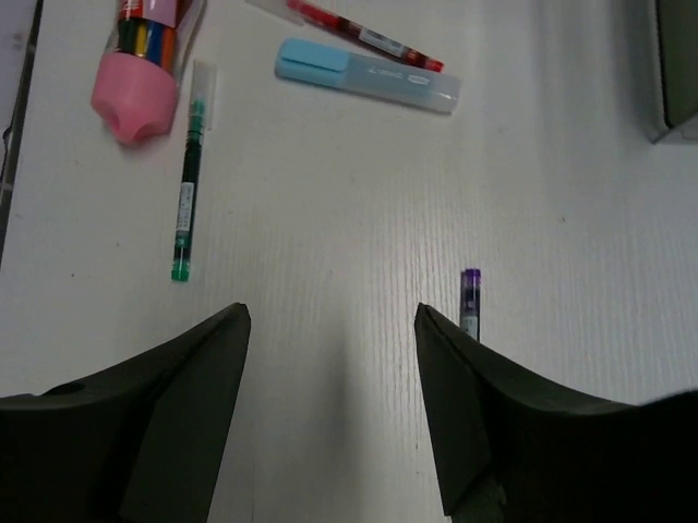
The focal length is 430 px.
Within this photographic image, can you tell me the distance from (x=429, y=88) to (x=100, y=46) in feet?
0.711

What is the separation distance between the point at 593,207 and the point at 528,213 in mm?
43

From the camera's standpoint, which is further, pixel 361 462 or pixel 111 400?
pixel 361 462

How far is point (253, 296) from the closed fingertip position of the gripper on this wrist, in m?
0.114

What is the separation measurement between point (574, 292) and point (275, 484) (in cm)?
20.7

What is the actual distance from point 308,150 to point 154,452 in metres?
0.218

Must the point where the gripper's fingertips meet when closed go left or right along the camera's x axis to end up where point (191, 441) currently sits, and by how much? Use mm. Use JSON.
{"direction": "left", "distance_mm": 31}

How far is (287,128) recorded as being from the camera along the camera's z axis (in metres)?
0.272

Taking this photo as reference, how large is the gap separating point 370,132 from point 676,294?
0.706 ft

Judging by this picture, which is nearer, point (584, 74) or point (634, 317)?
point (634, 317)

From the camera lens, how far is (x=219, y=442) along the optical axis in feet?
0.399

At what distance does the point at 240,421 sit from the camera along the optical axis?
0.238 metres

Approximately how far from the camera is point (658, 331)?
25.6 cm

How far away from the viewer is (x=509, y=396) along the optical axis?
0.074 m

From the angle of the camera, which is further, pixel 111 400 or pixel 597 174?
pixel 597 174

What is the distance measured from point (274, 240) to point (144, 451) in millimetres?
189

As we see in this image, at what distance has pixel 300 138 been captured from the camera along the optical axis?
271mm

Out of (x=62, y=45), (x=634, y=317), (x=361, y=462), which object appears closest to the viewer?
(x=361, y=462)

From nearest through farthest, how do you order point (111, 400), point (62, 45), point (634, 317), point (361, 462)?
point (111, 400), point (361, 462), point (634, 317), point (62, 45)

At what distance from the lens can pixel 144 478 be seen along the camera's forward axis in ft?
0.252

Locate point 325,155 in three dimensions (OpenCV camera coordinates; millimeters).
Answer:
(-15, -71, 269)

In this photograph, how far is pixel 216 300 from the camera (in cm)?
25.0

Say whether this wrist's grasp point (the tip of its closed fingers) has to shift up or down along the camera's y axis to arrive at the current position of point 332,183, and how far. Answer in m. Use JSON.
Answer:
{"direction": "up", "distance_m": 0.069}

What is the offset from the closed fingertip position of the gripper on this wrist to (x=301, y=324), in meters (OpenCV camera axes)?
(-0.022, 0.016, 0.100)

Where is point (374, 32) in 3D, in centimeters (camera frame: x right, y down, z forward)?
(1.7, -15.5, 27.8)

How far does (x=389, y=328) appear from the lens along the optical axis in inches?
9.87

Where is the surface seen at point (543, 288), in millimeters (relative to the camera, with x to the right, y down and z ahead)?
(118, 12, 258)
